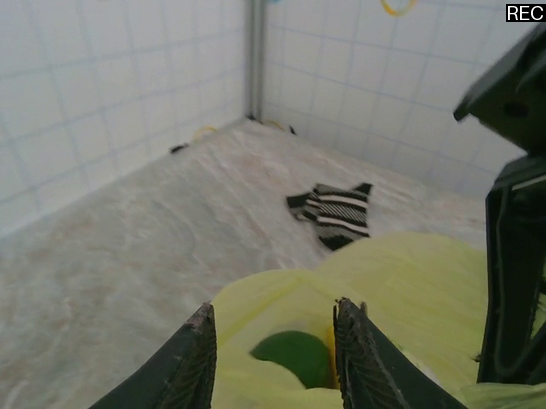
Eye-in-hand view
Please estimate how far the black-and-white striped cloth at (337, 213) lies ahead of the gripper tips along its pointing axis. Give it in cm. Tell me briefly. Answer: Approx. 38.0 centimetres.
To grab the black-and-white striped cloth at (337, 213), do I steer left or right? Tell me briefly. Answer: The black-and-white striped cloth at (337, 213)? right.
